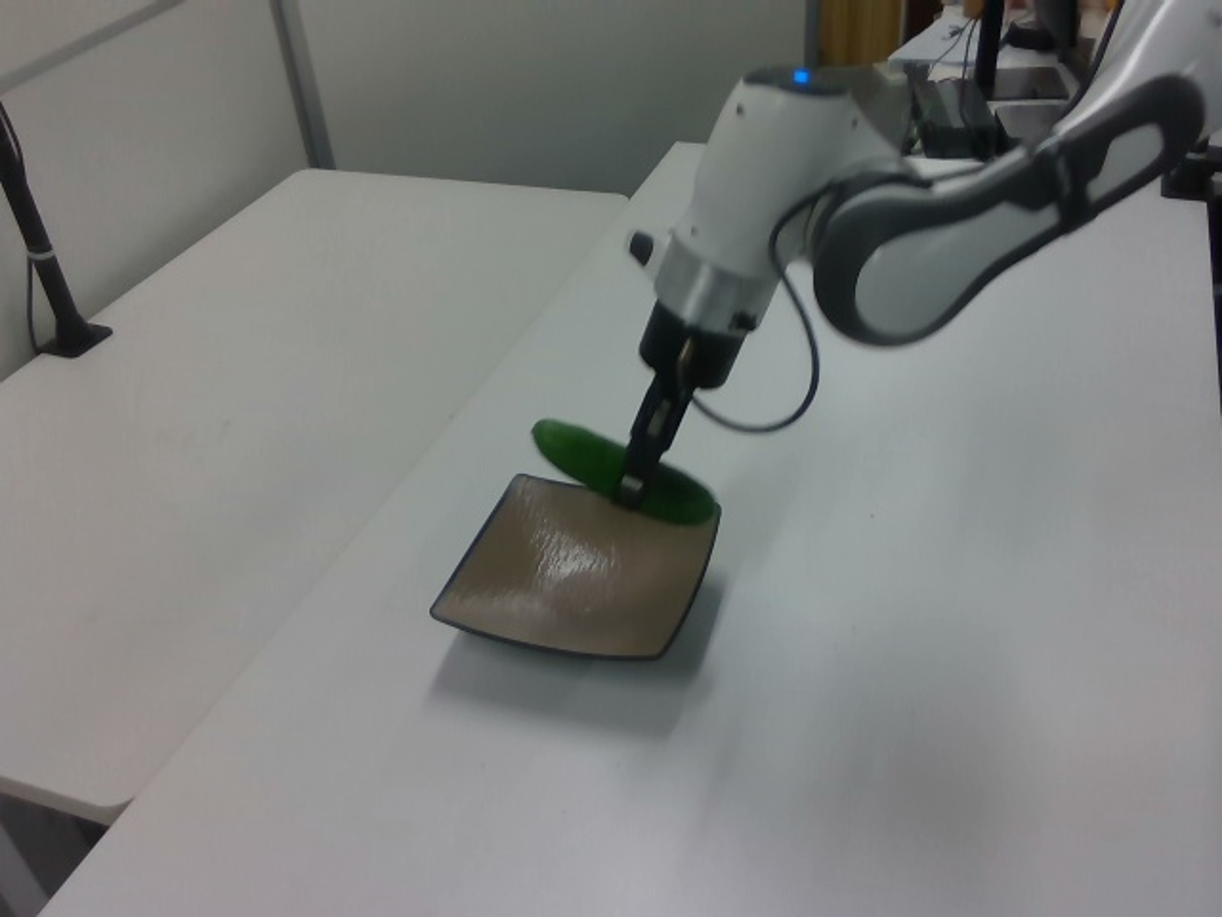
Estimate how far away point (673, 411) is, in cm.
89.2
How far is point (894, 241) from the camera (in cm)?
73.2
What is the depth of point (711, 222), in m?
0.821
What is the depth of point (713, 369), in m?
0.882
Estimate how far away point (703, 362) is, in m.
0.874
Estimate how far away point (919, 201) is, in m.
0.745
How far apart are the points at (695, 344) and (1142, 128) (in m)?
0.326
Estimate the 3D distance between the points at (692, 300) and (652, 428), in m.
0.101
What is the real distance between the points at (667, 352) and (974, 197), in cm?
25.0
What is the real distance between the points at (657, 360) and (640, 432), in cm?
5.7
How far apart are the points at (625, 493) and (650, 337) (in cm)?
13.7
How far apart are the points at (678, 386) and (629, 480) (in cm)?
9.8
